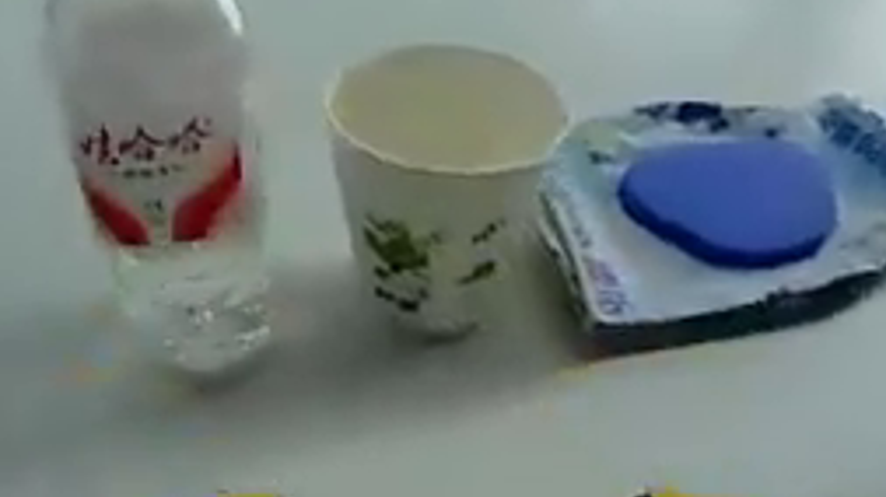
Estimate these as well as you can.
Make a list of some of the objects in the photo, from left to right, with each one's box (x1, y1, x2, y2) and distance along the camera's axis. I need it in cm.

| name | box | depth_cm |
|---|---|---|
| white paper cup | [326, 46, 567, 336] | 25.5 |
| blue oval object | [620, 140, 837, 270] | 29.9 |

